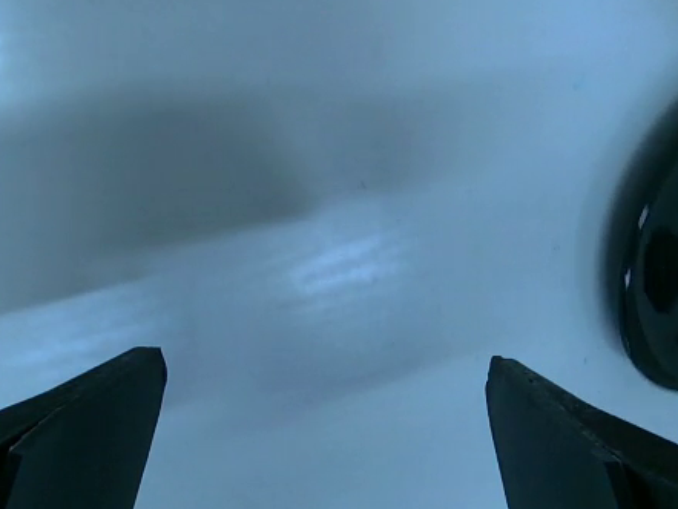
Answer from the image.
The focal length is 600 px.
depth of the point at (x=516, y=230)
about 22.1 cm
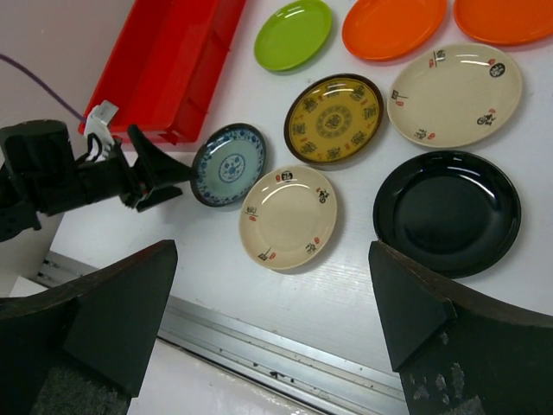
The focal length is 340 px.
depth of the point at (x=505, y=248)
about 33.7 cm
